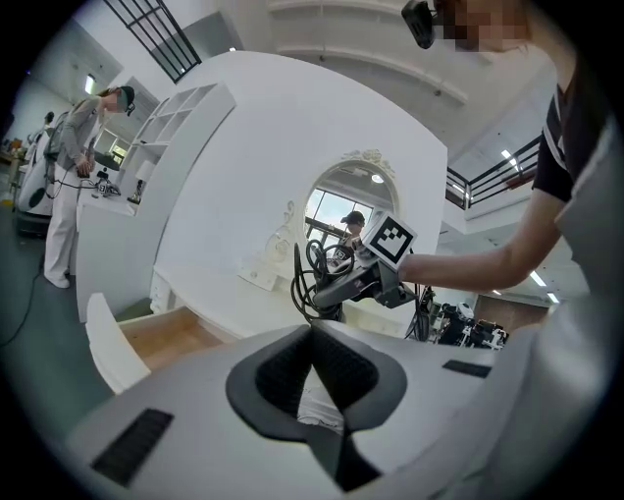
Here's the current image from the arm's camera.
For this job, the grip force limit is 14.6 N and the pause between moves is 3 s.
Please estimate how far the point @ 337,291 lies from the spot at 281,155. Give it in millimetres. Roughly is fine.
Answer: 799 mm.
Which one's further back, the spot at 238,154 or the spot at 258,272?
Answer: The spot at 238,154.
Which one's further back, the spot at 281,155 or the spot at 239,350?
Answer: The spot at 281,155.
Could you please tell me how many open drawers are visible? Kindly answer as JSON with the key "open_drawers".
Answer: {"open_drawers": 1}
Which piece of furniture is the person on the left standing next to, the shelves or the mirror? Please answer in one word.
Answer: Shelves
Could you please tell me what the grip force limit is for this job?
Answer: It is 14.6 N.
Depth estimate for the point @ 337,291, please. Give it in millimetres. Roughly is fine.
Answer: 231 mm.
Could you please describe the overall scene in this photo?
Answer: A wide fisheye view shows a bright indoor space with white furniture, including a dressing table with an ornate mirror and an open drawer. A person on the right reaches an arm towards a dark device with cables and a black-and-white square marker, while another person in a cap stands at the left near some shelving. Grey and black gripper parts fill the bottom of the view.
